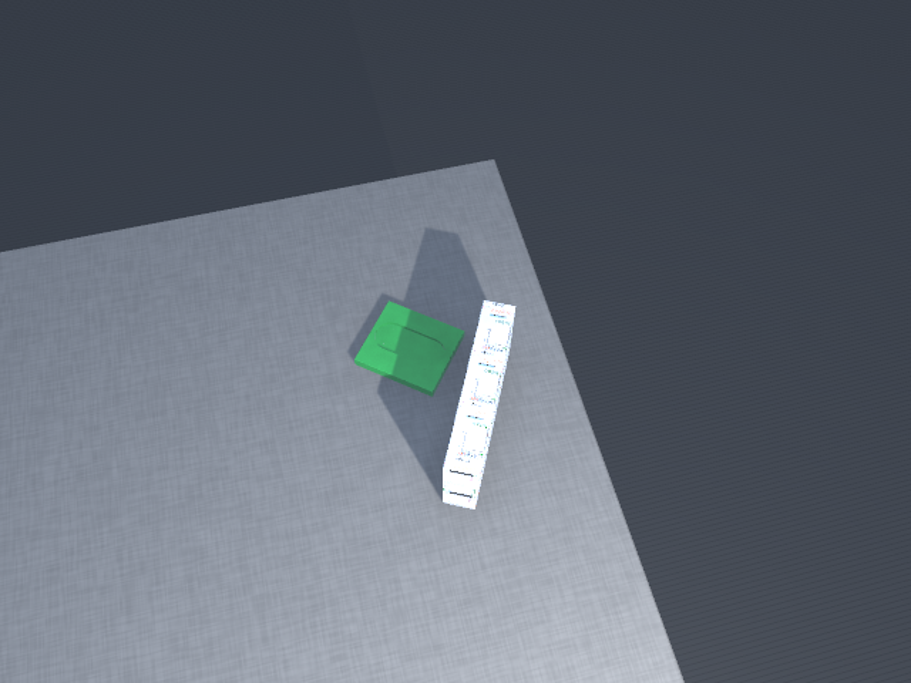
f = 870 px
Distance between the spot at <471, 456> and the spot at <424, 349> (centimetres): 19.4 centimetres
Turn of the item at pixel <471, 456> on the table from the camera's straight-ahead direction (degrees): 11°
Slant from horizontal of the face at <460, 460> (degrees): 0°
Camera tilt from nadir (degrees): 30°
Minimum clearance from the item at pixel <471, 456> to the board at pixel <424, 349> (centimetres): 2.1 centimetres
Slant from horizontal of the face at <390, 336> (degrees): 0°
